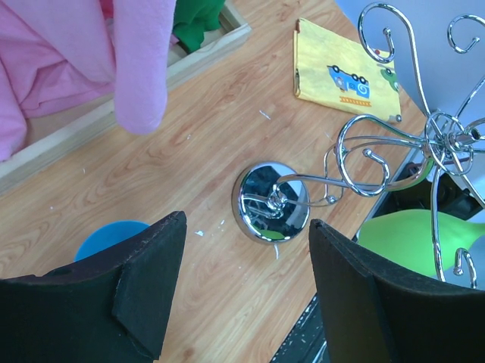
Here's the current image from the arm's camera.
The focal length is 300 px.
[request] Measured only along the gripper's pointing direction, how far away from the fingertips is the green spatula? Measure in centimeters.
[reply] Roughly 8.3 centimeters ahead of the tips.
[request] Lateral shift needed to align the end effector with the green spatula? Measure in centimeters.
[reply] About 16.2 centimeters right.
